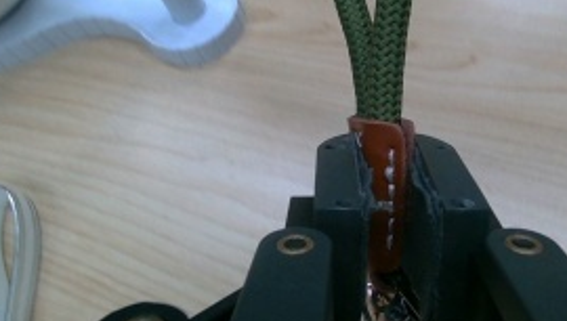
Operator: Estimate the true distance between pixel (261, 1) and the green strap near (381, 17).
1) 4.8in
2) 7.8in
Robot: 2
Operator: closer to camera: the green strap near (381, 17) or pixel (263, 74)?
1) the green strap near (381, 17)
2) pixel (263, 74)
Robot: 1
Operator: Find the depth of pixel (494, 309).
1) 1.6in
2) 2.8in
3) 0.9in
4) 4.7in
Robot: 2
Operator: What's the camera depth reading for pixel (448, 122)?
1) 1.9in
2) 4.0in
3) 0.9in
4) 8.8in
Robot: 4
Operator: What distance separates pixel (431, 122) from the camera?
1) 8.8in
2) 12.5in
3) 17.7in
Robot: 1
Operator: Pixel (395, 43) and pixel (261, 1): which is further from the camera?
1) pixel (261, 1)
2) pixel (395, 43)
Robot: 1
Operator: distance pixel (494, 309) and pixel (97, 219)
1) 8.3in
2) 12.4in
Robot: 1
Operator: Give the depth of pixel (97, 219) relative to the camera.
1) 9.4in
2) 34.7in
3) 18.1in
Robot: 1
